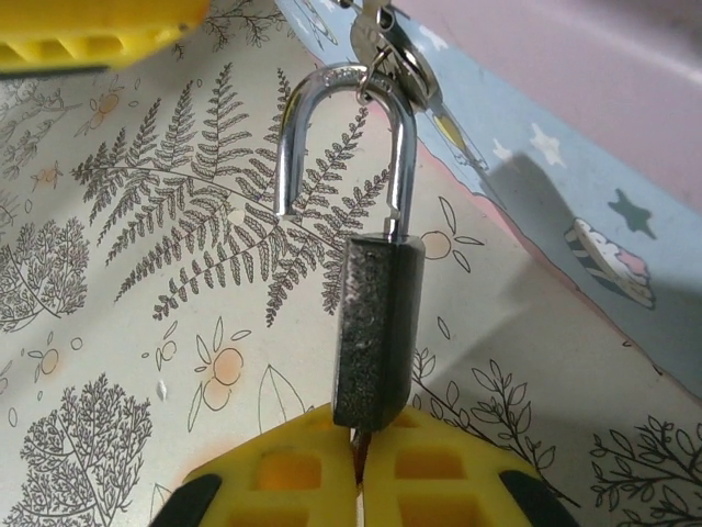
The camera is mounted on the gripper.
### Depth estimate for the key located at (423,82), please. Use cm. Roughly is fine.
8 centimeters.

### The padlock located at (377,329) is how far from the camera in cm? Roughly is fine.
7 centimeters.

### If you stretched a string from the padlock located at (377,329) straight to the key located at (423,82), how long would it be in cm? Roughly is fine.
4 centimeters.

